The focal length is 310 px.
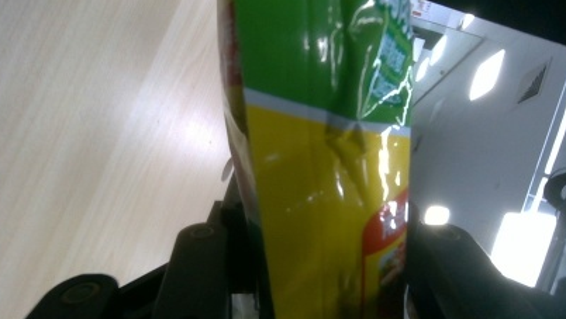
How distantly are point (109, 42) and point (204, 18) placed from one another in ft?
0.430

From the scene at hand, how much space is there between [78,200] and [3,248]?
55 mm

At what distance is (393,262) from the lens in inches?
2.71

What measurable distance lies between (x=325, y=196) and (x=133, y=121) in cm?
24.8

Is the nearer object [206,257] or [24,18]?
[206,257]

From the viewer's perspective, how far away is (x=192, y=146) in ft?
1.312

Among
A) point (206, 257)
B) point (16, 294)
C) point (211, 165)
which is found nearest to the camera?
point (206, 257)

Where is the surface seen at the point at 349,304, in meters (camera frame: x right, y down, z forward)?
(0.015, 0.032, 0.068)

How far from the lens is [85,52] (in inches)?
7.53

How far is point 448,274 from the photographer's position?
0.060 m

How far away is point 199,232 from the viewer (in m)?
0.074

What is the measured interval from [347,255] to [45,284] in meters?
0.269

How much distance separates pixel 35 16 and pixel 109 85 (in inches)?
2.69

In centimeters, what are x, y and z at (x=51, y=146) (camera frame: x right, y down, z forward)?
(-14.8, -0.8, 19.1)

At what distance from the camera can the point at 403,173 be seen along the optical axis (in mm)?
65

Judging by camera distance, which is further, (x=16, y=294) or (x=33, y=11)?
(x=16, y=294)

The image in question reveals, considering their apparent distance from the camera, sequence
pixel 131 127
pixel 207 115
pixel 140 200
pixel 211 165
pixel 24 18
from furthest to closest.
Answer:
pixel 211 165
pixel 207 115
pixel 140 200
pixel 131 127
pixel 24 18

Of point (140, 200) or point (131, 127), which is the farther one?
point (140, 200)

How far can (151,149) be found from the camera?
1.003 feet

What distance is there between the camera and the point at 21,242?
0.196 m

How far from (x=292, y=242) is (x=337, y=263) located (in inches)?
0.43

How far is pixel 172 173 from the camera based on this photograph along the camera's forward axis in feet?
1.219

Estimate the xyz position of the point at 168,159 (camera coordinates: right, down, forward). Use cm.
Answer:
(-13.2, 0.0, 34.8)
